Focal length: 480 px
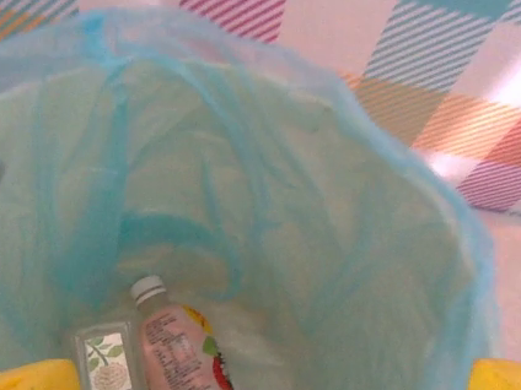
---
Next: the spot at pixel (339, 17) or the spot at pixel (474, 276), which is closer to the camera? the spot at pixel (474, 276)
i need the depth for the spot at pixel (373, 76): around 0.460 metres
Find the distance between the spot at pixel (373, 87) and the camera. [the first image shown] around 0.473 metres
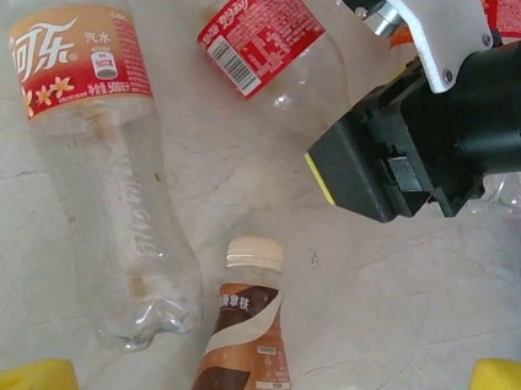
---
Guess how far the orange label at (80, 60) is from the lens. around 0.219 metres
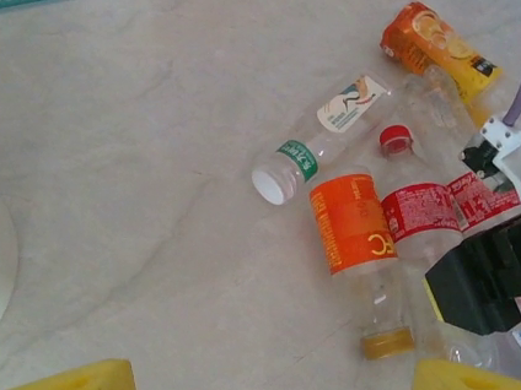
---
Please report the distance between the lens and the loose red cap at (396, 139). around 0.475 metres
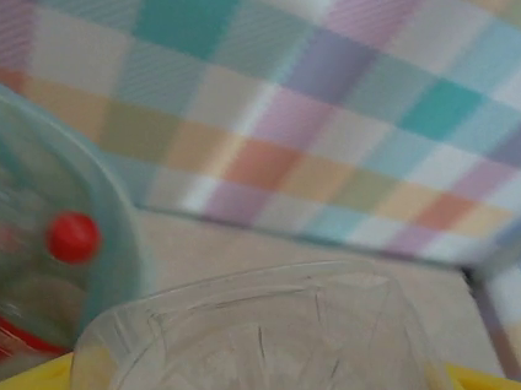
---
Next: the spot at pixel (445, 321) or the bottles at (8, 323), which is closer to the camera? the bottles at (8, 323)
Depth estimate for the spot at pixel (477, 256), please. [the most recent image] around 0.952 metres
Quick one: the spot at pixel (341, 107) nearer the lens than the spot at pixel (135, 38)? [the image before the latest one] yes
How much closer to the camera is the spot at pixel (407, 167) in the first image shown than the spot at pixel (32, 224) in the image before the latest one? 0.192 metres
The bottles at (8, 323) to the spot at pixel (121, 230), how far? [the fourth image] around 0.109 metres
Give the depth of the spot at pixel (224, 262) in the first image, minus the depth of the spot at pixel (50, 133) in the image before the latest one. -0.062 metres
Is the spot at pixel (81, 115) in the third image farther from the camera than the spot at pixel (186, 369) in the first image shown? yes
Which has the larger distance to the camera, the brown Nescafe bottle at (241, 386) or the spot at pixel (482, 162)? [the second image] the brown Nescafe bottle at (241, 386)
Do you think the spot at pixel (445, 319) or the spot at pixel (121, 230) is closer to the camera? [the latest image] the spot at pixel (121, 230)
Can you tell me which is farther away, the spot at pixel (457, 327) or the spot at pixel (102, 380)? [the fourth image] the spot at pixel (457, 327)
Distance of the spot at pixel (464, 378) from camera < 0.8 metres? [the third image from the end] yes
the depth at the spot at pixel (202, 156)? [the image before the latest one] around 0.470 metres
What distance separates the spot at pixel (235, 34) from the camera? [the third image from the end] around 0.261 metres
